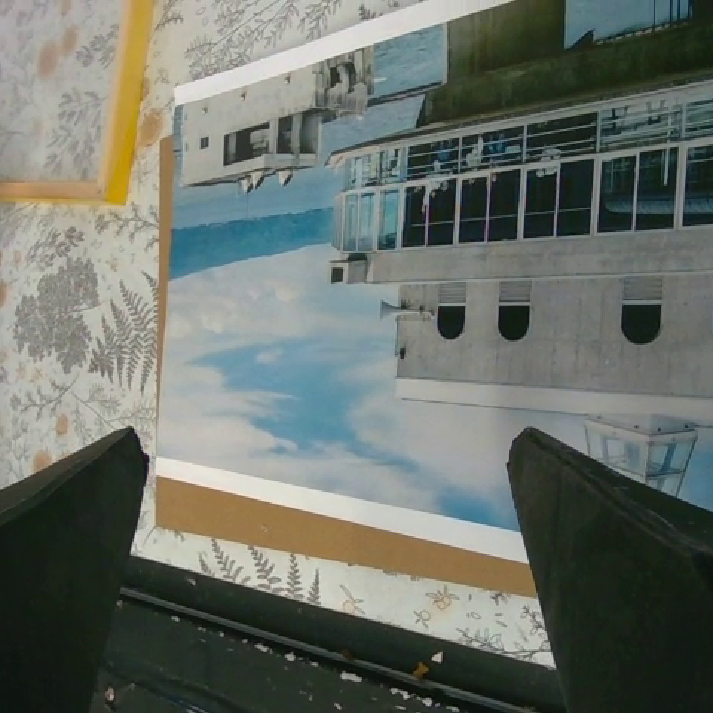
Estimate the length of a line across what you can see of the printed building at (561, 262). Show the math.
Physical span ≈ 17.5 cm
Edge pixels: (555, 411), (571, 50)
Span in pixels = √((571 - 555)² + (411 - 50)²) = 361 px
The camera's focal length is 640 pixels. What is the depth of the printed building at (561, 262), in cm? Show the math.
Distance = focal length · physical span / span in pixels = 640 · 17.5 / 361 = 31.0 cm
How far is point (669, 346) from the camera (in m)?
0.278
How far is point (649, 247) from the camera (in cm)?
28.5
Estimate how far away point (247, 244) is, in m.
0.441
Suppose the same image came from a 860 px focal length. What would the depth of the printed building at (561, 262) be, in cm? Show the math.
Distance = focal length · physical span / span in pixels = 860 · 17.5 / 361 = 41.7 cm
